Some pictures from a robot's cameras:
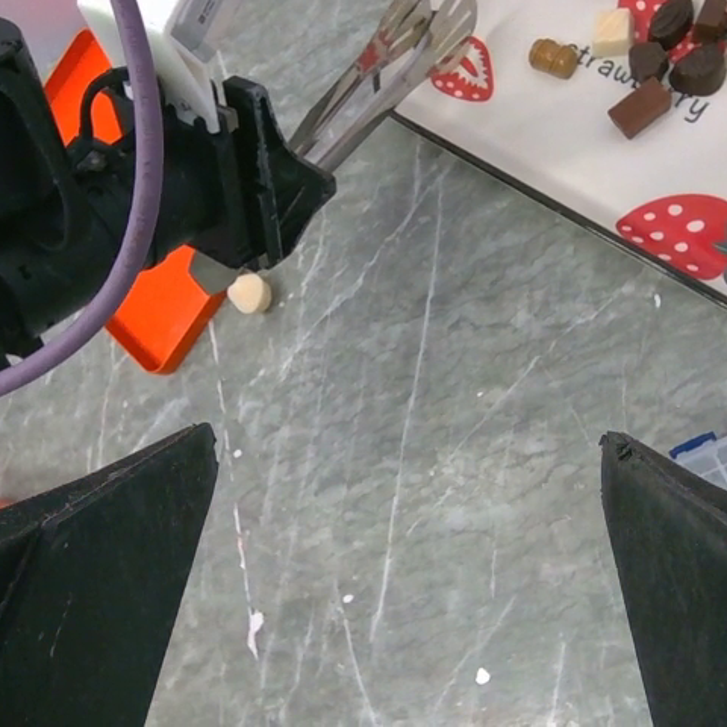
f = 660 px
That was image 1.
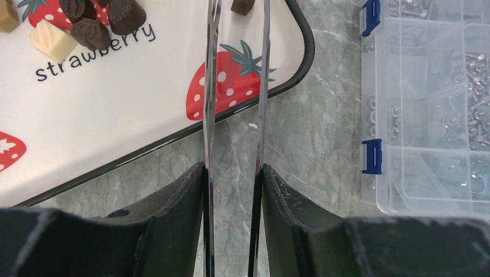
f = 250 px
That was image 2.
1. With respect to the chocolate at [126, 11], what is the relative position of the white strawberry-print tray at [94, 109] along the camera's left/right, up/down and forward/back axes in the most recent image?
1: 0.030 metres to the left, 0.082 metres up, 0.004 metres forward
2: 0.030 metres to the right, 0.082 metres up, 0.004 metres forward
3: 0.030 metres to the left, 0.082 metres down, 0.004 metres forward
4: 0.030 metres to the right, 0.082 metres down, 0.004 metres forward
3: 0.030 metres to the left, 0.082 metres down, 0.004 metres forward
